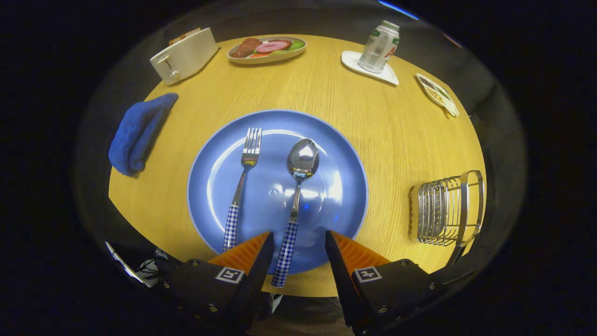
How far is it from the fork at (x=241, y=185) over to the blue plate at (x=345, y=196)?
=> Roughly 0.121m.
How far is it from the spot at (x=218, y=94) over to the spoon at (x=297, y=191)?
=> Roughly 0.253m.
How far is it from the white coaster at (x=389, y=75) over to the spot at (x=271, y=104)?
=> Roughly 0.296m.
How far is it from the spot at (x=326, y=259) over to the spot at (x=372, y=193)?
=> Roughly 0.111m.
